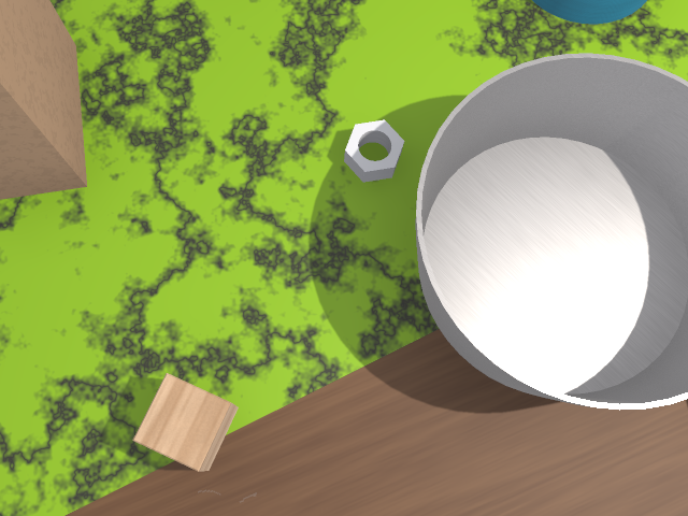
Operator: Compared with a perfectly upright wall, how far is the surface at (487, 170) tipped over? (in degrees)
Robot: 90°.
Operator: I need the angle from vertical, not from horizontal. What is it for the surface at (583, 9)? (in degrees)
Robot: 0°.
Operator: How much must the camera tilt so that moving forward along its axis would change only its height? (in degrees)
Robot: 16°.
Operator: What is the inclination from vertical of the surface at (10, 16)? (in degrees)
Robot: 0°.
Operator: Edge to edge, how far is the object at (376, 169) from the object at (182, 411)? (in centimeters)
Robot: 13 cm.
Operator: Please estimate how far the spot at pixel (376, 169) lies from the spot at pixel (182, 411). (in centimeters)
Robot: 14 cm.
